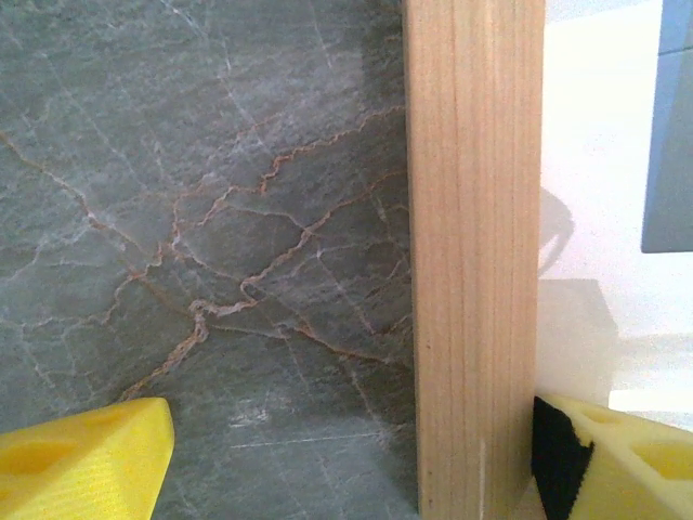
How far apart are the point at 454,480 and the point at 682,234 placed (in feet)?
0.24

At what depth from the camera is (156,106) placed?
3.35 inches

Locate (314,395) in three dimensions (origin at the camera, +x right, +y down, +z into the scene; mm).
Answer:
(-6, 32, 101)

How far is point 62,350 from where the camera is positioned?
93 mm

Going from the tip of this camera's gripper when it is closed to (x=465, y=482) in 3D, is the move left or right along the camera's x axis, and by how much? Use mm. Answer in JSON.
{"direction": "right", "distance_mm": 25}

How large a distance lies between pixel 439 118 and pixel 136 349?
0.08 meters

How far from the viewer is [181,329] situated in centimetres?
9.5

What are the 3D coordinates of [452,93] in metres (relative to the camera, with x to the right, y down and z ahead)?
(0.020, -0.030, 0.075)

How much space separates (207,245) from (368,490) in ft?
0.24

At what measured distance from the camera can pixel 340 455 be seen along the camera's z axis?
0.10 m

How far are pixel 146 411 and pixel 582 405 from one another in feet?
0.28

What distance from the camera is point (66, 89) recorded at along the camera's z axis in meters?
0.08

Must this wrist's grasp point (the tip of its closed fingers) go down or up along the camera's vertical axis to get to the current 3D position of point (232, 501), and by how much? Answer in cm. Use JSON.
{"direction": "down", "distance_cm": 2.5}

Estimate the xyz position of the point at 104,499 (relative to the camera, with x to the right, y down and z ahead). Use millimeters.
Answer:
(-40, 40, 71)

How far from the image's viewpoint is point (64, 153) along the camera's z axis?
0.280ft

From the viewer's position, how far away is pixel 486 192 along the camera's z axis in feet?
0.26

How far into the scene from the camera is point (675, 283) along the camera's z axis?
95mm

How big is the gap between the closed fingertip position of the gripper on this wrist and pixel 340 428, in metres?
0.01

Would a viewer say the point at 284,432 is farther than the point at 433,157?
Yes

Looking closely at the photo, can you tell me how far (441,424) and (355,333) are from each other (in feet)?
0.09

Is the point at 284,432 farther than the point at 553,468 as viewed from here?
Yes

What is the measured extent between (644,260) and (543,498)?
0.06 meters

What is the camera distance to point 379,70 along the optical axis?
3.45 inches

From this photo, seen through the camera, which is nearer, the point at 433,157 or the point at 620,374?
the point at 433,157

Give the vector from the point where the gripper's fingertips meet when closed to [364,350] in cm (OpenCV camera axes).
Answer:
(0.4, -1.4, 0.6)
